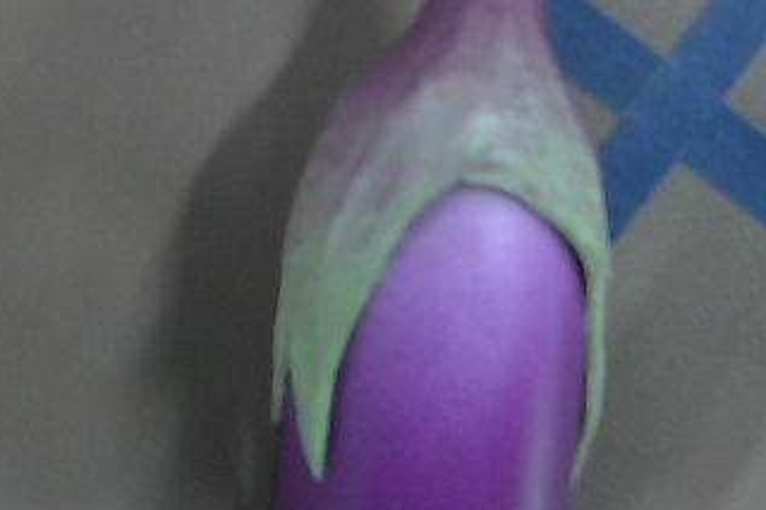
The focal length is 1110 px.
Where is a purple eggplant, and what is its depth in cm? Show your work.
Pixel: (444, 257)
Opposite edges: (285, 253), (605, 271)
Size in the image = √((605 − 285)² + (271 − 253)²) = 321 px
Real size ≈ 3.6 cm
Depth = focal length × real size / size in the image = 1110 × 3.6 / 321 = 12.4 cm
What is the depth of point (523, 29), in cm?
12.4
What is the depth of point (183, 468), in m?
0.156
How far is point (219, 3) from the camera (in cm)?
15.1
